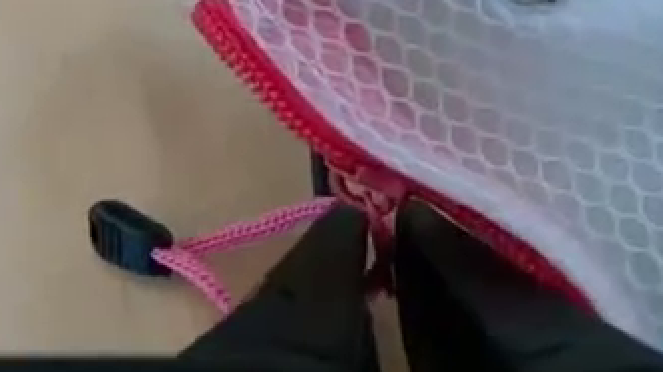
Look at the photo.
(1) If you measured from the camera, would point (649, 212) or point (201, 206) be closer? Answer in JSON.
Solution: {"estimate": "point (649, 212)"}
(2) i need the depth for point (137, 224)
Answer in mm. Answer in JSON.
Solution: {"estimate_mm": 133}
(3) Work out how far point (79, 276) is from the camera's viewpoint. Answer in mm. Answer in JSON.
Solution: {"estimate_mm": 132}
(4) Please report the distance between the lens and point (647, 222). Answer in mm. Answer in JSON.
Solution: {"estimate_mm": 89}
